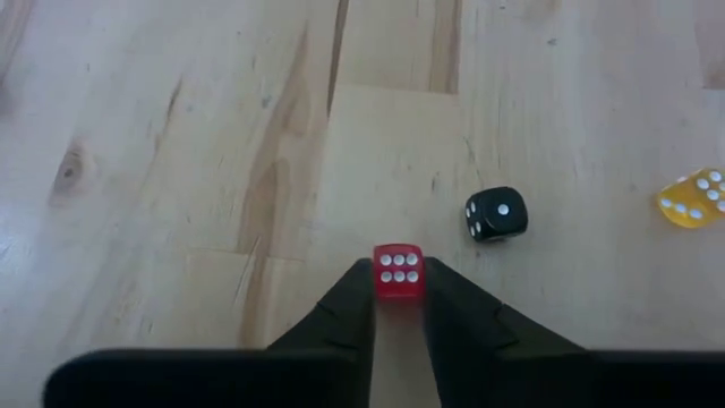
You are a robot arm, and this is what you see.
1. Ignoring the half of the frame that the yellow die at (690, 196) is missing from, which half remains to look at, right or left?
Right
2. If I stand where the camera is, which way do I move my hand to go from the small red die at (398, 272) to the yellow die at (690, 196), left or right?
Right
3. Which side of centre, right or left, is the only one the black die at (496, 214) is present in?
Right
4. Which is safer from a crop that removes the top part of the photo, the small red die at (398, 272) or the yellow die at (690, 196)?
The small red die
